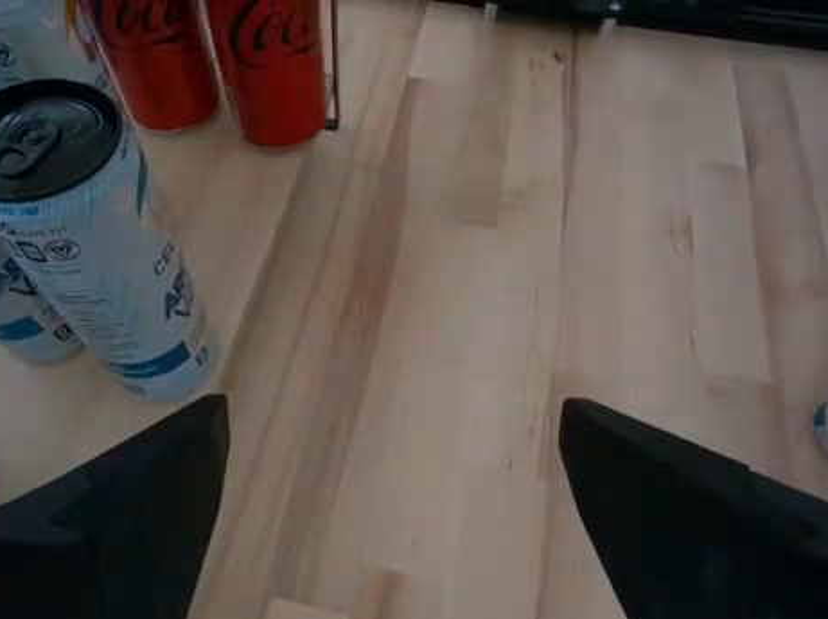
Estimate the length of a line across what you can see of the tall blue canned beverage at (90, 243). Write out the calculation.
Actual size ≈ 5.3 cm
Edges: (40, 287), (150, 193)
Apparent size = √((150 − 40)² + (287 − 193)²) = 145 px
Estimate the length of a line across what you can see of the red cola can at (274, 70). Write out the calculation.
Actual size ≈ 6.4 cm
Edges: (223, 75), (324, 67)
Apparent size = √((324 − 223)² + (75 − 67)²) = 101 px
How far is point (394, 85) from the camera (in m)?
0.500
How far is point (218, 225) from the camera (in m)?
0.364
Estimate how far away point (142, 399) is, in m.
0.303
